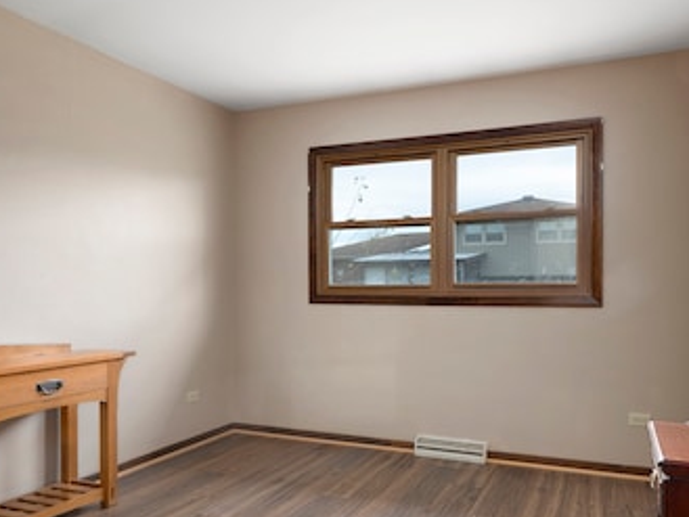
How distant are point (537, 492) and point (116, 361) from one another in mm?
2480

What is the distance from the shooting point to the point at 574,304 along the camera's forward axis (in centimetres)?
350

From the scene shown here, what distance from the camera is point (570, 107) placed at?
3573 millimetres

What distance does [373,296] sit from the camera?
416cm

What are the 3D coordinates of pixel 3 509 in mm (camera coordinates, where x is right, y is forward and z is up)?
(-1651, 2761, -1228)

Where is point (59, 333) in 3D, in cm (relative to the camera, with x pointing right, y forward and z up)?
(-160, 324, -43)

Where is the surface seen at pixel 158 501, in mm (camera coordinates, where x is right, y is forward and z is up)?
(-1025, 3103, -1354)

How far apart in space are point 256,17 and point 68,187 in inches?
57.2

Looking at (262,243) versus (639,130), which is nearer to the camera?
(639,130)

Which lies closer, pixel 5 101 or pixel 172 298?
pixel 5 101

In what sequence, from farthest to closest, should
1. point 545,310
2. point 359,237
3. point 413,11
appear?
point 359,237, point 545,310, point 413,11

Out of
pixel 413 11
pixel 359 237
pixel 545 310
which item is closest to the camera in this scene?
pixel 413 11

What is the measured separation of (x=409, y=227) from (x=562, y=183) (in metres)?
1.11

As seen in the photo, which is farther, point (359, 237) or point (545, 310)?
point (359, 237)

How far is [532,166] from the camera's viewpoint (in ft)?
12.2

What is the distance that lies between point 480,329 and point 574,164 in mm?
1259

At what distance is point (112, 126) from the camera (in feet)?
11.9

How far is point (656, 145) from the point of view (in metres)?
3.35

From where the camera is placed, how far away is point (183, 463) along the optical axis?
3.76 m

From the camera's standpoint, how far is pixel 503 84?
12.4 feet

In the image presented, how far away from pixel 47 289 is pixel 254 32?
1843 millimetres

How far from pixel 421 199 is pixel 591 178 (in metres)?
1.17

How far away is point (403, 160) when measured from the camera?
4172 millimetres
